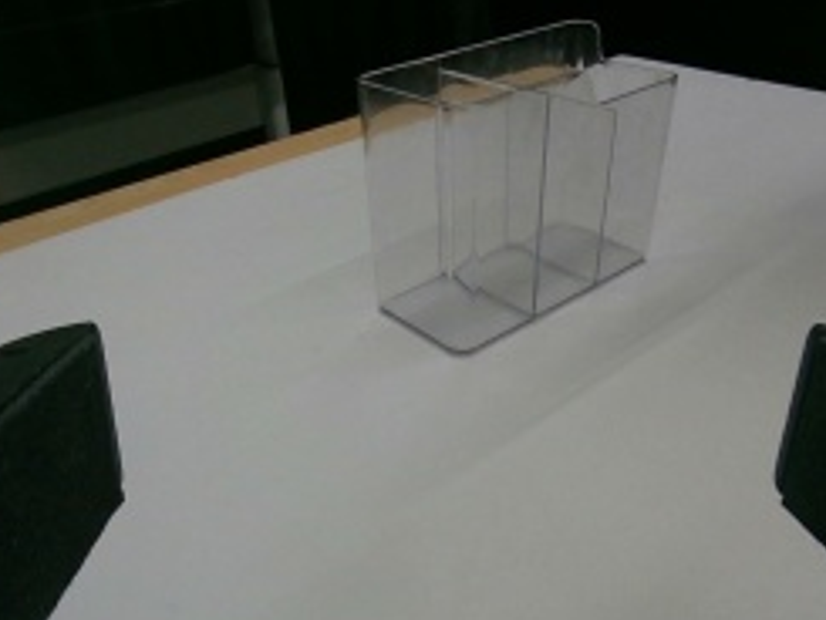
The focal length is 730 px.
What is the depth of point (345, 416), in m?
0.28
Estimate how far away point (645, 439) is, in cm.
25.7
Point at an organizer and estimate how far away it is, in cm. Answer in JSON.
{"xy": [517, 176], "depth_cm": 27.7}
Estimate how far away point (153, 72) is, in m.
1.78
